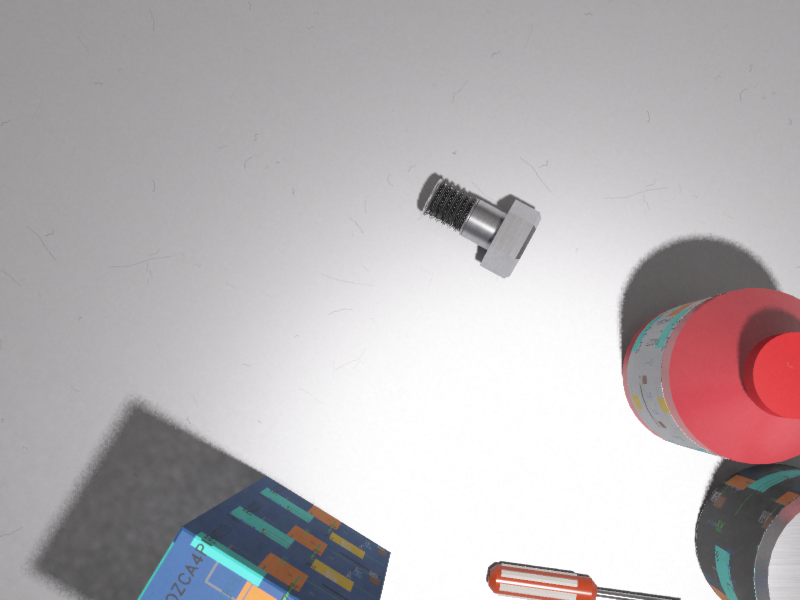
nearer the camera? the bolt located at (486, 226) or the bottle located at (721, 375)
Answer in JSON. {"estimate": "bottle"}
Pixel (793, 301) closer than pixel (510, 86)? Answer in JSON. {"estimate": true}
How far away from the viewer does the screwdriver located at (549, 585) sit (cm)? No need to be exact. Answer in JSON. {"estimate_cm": 55}
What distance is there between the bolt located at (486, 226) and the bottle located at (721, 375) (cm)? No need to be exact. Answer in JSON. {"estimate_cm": 15}
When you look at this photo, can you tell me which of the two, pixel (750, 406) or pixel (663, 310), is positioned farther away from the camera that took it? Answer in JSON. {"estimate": "pixel (663, 310)"}
